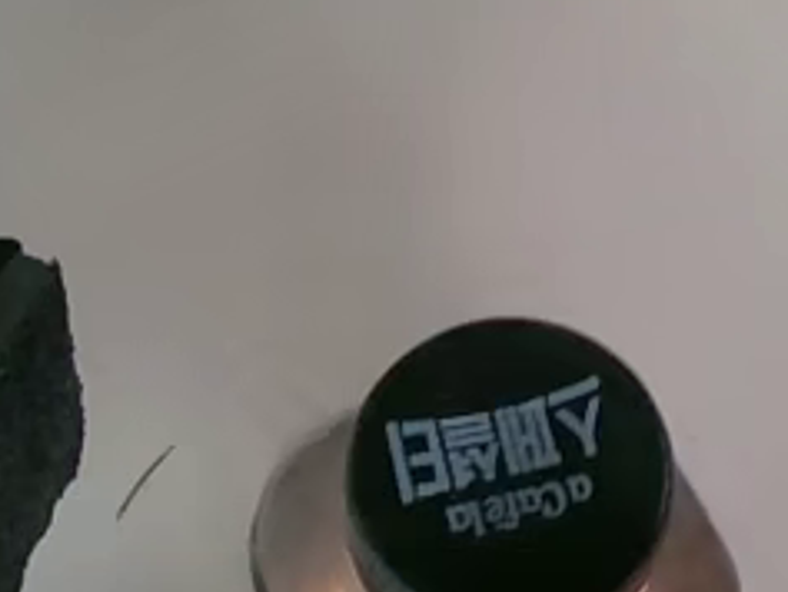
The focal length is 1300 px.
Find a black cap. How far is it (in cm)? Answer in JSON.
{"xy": [510, 447], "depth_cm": 15.3}
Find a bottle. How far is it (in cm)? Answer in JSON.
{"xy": [493, 577], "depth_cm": 14.6}
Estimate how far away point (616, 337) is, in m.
0.345
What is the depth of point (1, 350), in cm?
10.4
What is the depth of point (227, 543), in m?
0.309
